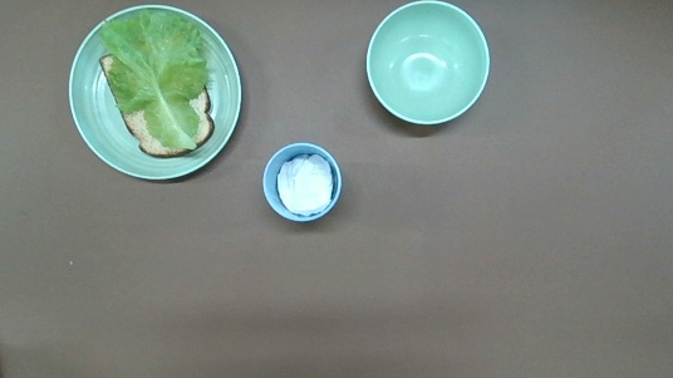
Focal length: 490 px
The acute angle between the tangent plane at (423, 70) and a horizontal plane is 7 deg.
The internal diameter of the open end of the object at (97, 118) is 7 inches.
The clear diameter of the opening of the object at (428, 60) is 5 inches.
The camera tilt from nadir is 2 deg.
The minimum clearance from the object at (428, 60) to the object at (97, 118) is 6 inches.
